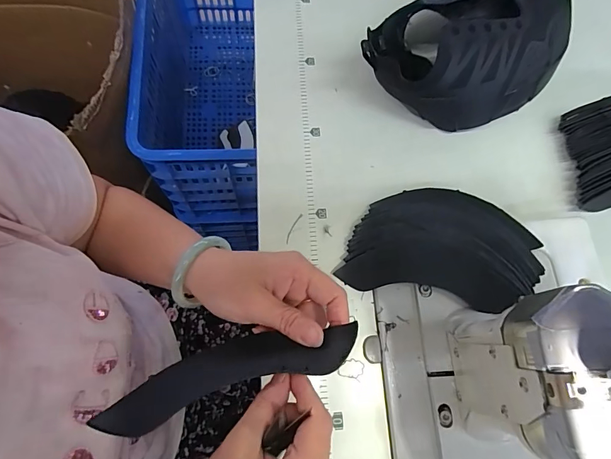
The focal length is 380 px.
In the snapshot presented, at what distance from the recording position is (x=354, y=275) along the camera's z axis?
1.239 feet

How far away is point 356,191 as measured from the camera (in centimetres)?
41.2

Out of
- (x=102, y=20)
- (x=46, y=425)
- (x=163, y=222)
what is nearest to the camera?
(x=46, y=425)

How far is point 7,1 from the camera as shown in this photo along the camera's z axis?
2.951 ft

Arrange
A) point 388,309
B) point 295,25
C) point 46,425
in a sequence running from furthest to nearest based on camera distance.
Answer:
point 295,25 → point 388,309 → point 46,425

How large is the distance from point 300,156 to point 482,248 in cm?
21.1

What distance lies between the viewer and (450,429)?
0.330 m

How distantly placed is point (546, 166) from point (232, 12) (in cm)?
90.1

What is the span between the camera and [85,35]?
0.989 metres

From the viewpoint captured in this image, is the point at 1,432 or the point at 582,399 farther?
the point at 1,432

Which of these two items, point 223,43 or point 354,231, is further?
point 223,43

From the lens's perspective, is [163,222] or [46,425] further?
[163,222]

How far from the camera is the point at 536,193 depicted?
1.399ft

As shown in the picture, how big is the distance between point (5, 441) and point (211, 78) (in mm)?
941

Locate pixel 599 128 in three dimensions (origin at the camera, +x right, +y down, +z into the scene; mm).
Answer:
(328, -113, 422)

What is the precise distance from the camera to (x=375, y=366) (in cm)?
35.9

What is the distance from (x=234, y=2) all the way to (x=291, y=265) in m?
0.957

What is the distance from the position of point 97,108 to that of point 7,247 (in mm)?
415

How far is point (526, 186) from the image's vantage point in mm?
428

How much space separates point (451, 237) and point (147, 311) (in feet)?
1.177

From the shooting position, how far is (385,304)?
37.2 centimetres

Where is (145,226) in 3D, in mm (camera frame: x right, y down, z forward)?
(-140, -3, 333)

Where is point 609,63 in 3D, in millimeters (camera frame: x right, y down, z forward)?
(410, -223, 511)
